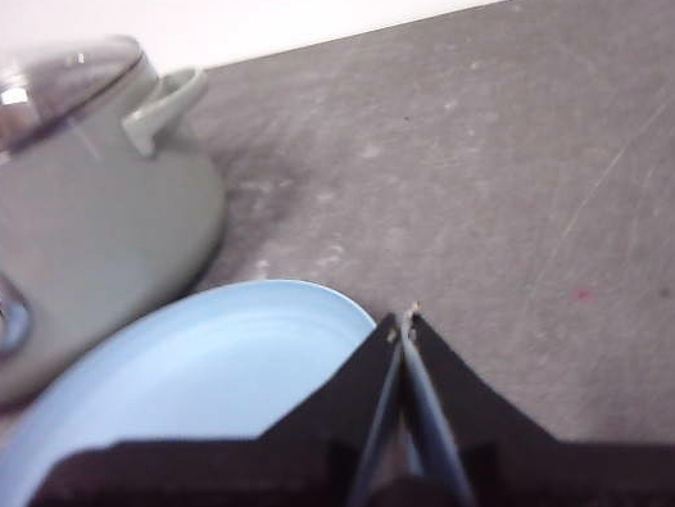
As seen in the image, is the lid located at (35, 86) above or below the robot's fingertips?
The lid located at (35, 86) appears above the robot's fingertips in the image.

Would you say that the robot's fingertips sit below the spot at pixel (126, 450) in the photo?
No.

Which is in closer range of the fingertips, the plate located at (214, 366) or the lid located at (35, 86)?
The closer one is the plate.

